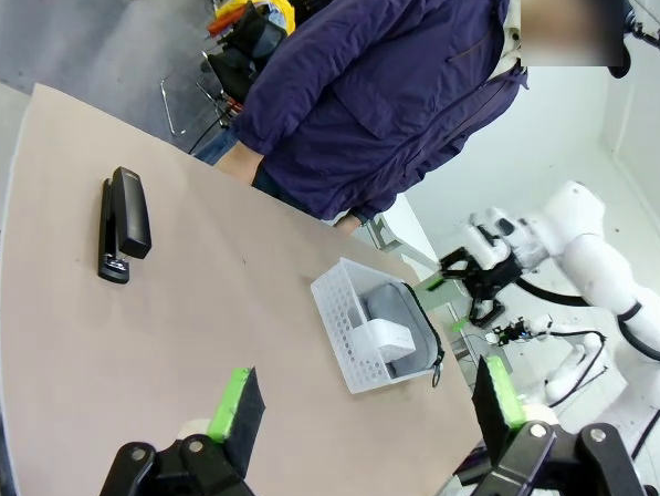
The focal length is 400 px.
Checking: how far is the spot at [13, 111] from my camera right now?
Answer: 1063 mm.
Could you estimate how far the spot at [402, 164] is from the camera?
Answer: 830 mm.
Could you work out the distance between the spot at [377, 467] and the spot at [375, 296]?
Answer: 352 mm.
